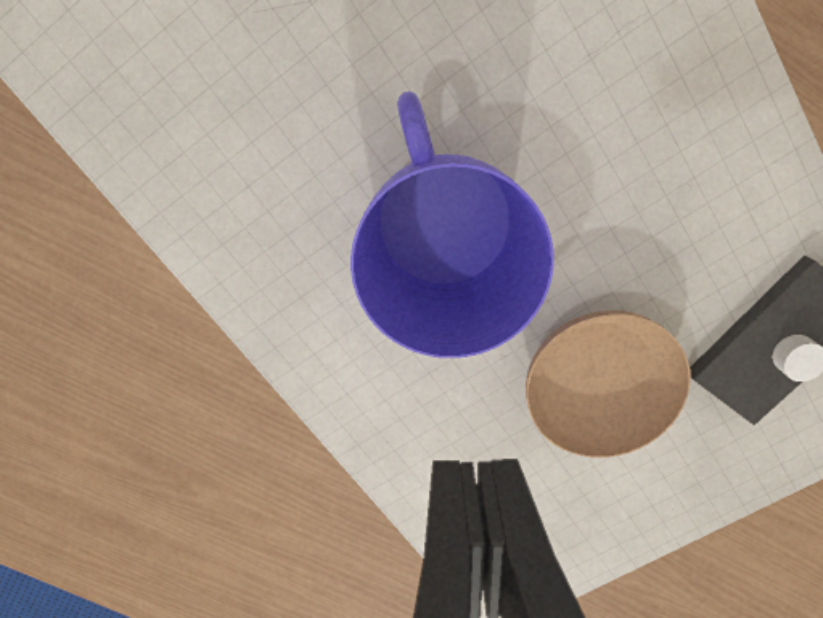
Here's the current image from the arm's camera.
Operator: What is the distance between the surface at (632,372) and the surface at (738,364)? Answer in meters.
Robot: 0.060
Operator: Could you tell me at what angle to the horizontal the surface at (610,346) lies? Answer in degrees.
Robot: 0
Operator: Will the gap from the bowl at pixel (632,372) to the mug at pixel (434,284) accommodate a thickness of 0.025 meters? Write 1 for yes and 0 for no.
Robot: 1
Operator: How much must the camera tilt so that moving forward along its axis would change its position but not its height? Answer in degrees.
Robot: 68
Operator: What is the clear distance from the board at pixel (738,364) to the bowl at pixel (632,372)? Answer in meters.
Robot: 0.014
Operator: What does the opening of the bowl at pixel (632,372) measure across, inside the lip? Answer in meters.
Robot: 0.090
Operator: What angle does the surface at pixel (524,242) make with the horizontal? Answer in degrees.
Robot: 84
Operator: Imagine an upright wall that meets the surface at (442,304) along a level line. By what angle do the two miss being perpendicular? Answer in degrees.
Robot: 83
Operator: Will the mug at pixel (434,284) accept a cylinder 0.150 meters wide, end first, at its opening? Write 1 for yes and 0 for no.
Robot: 0
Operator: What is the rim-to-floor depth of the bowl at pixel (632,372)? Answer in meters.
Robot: 0.022
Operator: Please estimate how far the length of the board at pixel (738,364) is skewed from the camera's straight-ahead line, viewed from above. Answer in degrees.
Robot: 35
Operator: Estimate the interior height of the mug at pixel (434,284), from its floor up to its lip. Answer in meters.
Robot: 0.079
